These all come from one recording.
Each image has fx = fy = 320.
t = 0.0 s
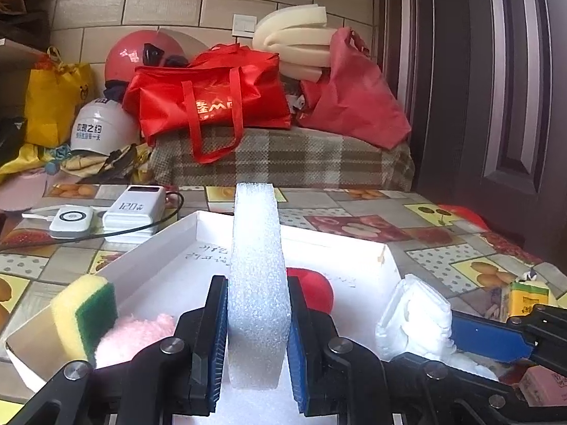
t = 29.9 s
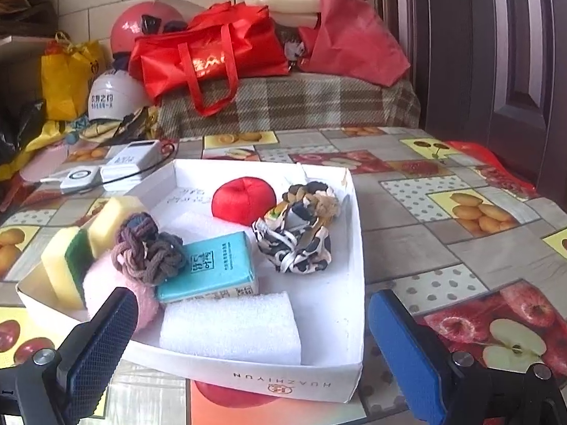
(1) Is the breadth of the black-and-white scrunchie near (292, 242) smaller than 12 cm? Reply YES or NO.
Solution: YES
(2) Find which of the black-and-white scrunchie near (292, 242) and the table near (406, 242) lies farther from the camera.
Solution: That would be the table.
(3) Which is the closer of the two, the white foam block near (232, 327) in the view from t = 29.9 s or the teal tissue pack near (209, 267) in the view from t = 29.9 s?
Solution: The white foam block is in front.
